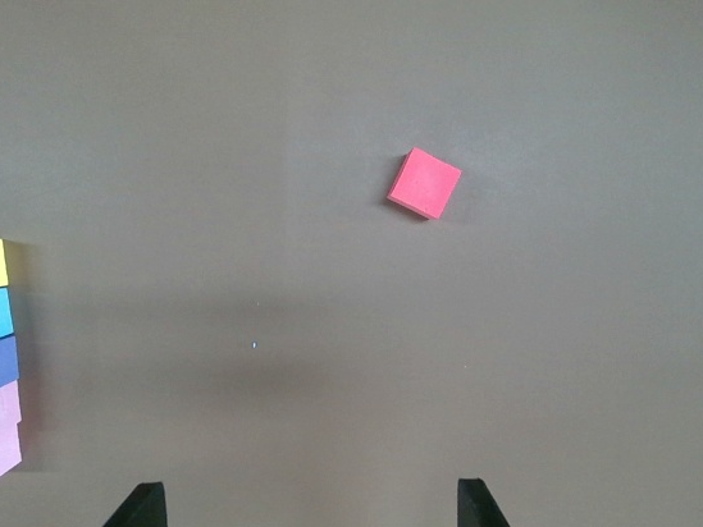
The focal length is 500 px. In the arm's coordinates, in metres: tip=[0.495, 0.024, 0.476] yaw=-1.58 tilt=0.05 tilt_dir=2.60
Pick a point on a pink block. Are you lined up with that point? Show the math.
Pink block: at (425, 182)
Spot straight below the gripper: (342, 295)
Offset right in the picture ~ 0.096 m
Offset up in the picture ~ 0.136 m
Picture right, in the arm's axes = (cos(yaw), sin(yaw)) = (cos(-1.58), sin(-1.58)) = (-0.009, -1.000)
Picture up, in the arm's axes = (-sin(yaw), cos(yaw)) = (1.000, -0.009)
Move = offset right * picture right + offset up * picture up = 0.096 * (-0.009, -1.000) + 0.136 * (1.000, -0.009) = (0.135, -0.097) m
New position = tip + move = (0.495, 0.024) + (0.135, -0.097) = (0.630, -0.073) m
Distance to move = sqrt(0.135**2 + (-0.097)**2) = 0.166 m
Lined up (within 0.02 m)? 0.166 >= 0.02, so no
